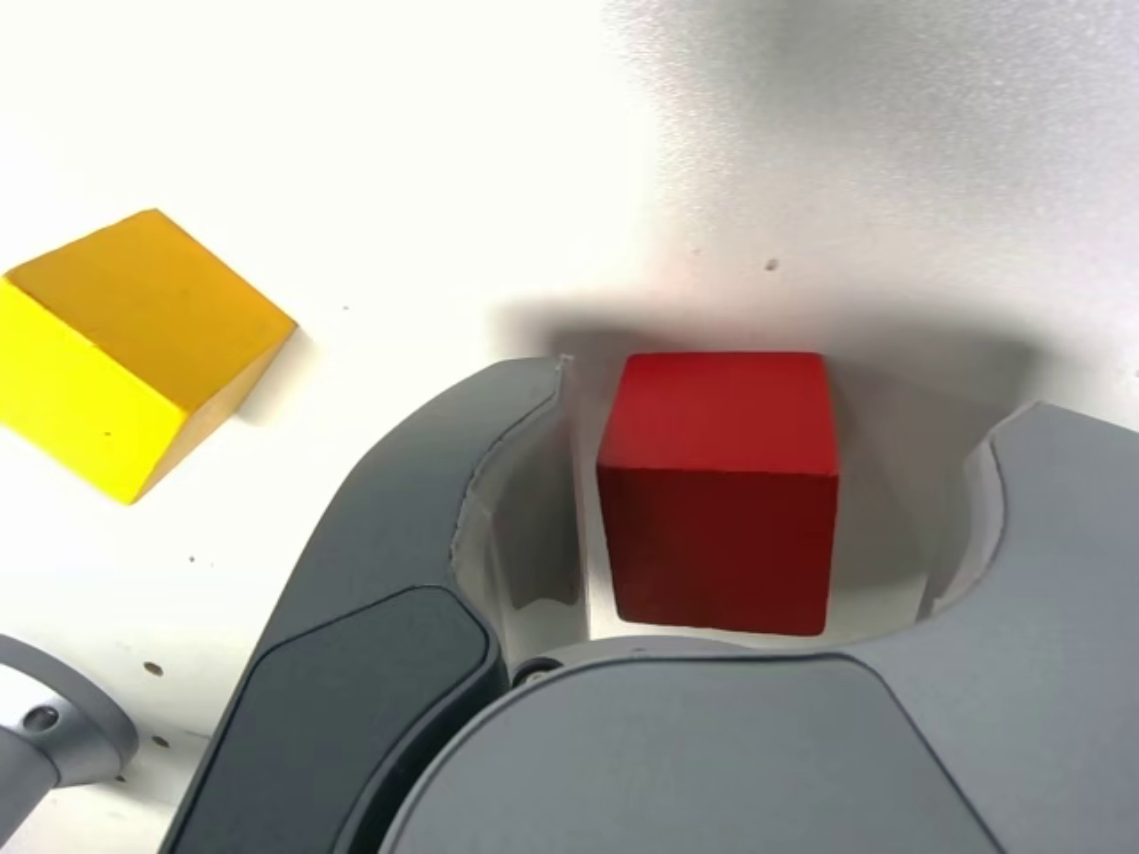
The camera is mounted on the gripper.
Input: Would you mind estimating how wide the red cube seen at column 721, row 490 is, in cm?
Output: Looks like 3.9 centimeters.
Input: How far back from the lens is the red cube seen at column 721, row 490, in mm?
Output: The red cube seen at column 721, row 490 sits about 116 millimeters away.
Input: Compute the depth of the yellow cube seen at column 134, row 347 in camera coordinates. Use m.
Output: Maybe 0.134 meters.
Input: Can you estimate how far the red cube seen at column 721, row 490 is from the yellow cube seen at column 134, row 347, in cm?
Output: I get 11.4 centimeters.
